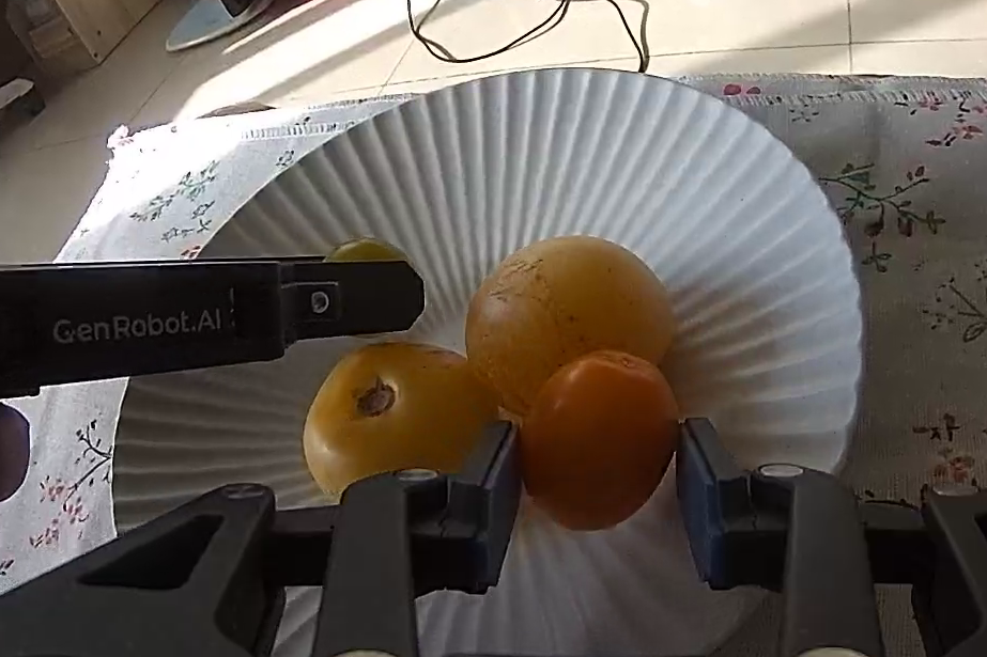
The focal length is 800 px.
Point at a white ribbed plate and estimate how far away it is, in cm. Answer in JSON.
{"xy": [469, 172], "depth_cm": 25.5}
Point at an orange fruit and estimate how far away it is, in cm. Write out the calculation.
Position in the image: (600, 433)
Edge pixels: (555, 519), (641, 359)
Span in pixels = sqrt((641 - 555)^2 + (519 - 359)^2) = 182 px
Physical span ≈ 3.2 cm
Distance from the camera = focal length * physical span / span in pixels = 800 * 3.2 / 182 = 14.1 cm
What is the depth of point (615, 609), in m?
0.149
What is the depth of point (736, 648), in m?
0.154
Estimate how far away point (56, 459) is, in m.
0.250
